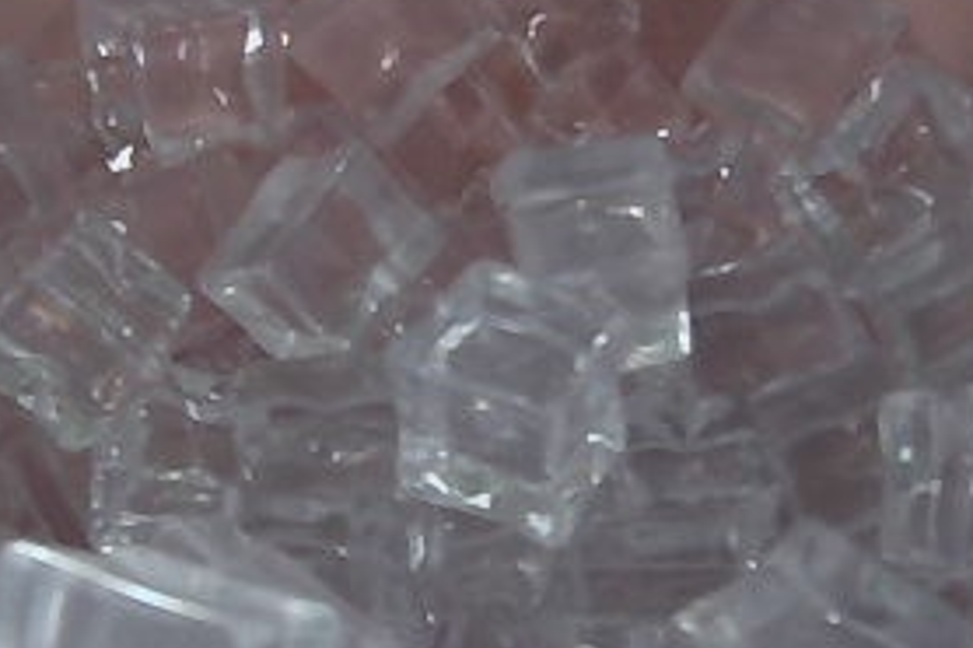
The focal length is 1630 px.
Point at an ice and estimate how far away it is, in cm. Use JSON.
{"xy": [589, 204], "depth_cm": 20.9}
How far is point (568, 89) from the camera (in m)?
0.24
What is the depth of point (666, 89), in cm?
24.1
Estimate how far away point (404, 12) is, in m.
0.24
